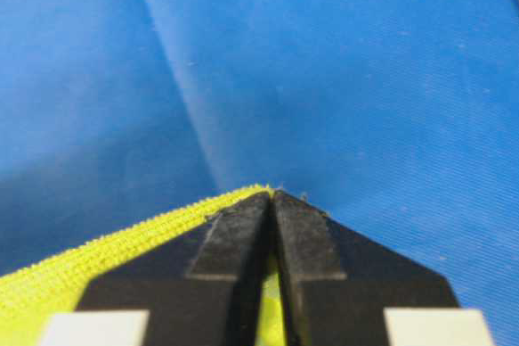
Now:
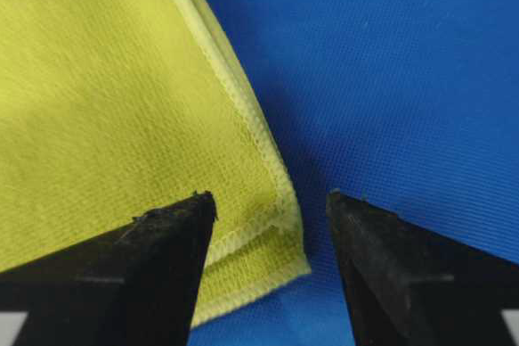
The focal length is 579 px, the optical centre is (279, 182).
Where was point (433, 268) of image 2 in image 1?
on the gripper
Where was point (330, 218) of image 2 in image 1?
on the gripper
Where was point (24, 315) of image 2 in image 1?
on the gripper
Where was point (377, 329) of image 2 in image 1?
on the gripper
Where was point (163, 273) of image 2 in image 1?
on the gripper
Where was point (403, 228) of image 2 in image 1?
on the gripper
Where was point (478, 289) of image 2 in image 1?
on the gripper
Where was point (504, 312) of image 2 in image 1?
on the gripper
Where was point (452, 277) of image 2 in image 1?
on the gripper
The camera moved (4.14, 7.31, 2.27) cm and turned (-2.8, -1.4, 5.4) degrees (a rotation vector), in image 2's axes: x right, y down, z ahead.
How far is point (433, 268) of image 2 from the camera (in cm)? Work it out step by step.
In image 1: it moves with the camera, so can't triangulate
Depth by eye: about 9.4 cm
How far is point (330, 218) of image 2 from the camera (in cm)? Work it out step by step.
In image 1: it moves with the camera, so can't triangulate
Depth by eye: about 15.3 cm
